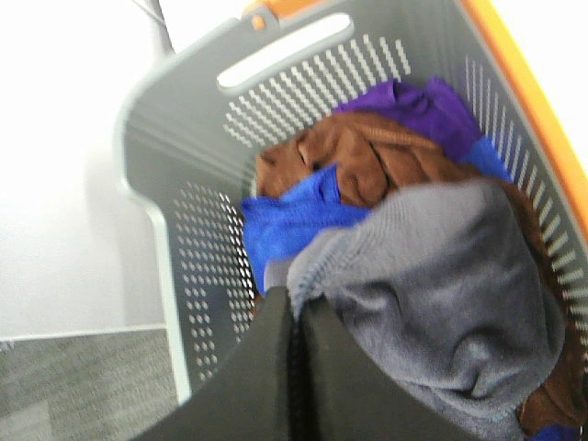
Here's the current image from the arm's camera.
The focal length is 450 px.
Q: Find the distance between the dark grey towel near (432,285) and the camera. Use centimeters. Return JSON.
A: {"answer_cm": 30.5}
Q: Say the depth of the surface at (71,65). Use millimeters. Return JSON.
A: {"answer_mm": 437}
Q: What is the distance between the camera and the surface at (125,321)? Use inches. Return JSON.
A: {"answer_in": 16.8}
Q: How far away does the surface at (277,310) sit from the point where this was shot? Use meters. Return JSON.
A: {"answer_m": 0.101}
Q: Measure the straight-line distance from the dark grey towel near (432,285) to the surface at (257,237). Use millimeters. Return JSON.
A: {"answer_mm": 159}
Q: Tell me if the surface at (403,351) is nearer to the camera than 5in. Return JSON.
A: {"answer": false}
